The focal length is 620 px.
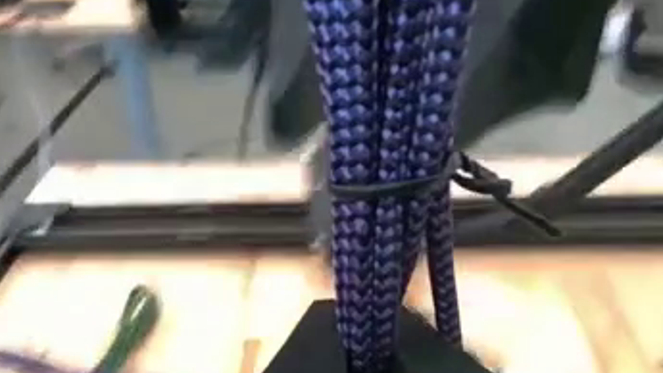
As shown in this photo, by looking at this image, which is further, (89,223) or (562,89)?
(89,223)

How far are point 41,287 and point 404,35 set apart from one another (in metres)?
0.584

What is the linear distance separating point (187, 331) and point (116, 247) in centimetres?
14.9

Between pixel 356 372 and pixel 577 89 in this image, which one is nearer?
pixel 356 372

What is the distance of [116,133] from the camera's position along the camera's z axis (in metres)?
2.774

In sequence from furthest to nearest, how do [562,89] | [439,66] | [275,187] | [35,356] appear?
[275,187] > [35,356] > [562,89] > [439,66]

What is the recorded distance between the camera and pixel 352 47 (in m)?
0.072

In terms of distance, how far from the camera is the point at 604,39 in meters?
0.164

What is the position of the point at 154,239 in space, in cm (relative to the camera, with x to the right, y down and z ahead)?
(-17.8, 5.3, 61.6)

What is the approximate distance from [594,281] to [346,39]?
55.9 cm

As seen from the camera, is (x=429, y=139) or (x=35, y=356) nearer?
(x=429, y=139)

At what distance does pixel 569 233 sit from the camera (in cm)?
61.2

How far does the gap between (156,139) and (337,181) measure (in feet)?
7.861

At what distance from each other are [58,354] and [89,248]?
14.4cm

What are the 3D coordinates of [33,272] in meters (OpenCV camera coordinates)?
(-0.292, 0.084, 0.590)

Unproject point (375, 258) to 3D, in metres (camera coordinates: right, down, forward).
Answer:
(0.006, 0.010, 0.082)

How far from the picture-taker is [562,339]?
0.505 meters

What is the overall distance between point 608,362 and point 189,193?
454mm

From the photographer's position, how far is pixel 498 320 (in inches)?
20.71

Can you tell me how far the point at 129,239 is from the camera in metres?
0.615

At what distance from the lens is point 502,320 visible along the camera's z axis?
52.6cm

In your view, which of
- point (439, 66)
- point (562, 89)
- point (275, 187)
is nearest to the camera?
point (439, 66)

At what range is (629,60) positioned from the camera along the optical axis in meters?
0.182
